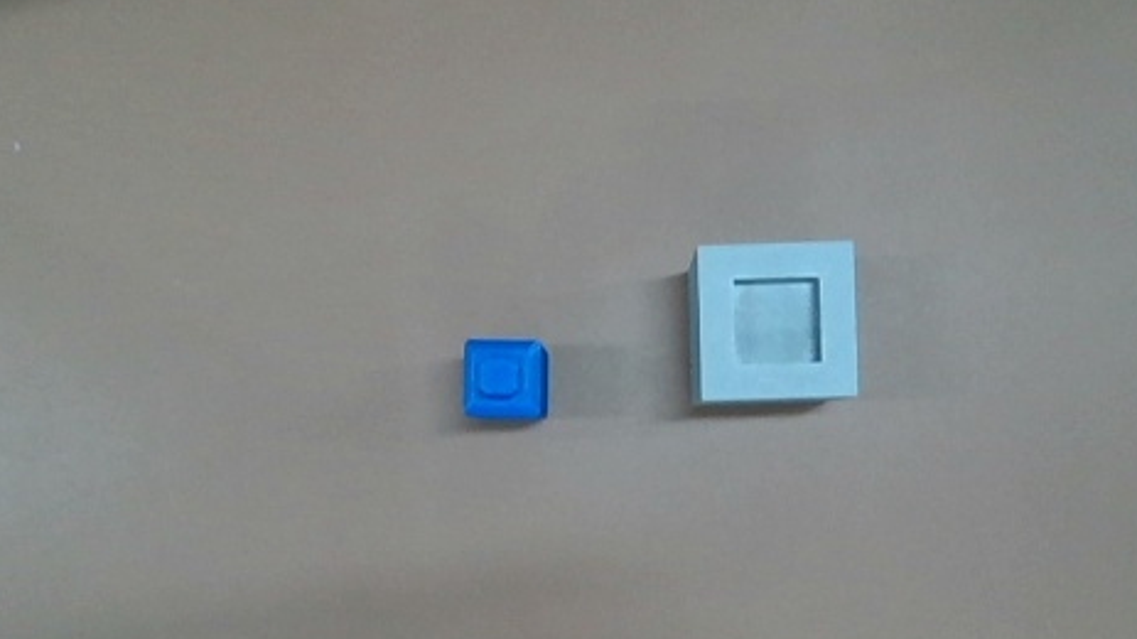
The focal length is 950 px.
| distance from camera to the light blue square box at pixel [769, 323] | 55.6 centimetres. |
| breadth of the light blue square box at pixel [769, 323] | 9.6 centimetres. |
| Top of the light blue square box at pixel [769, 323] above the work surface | 8.0 centimetres. |
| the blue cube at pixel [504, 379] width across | 4.8 centimetres. |
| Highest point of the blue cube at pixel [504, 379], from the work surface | 7.8 centimetres. |
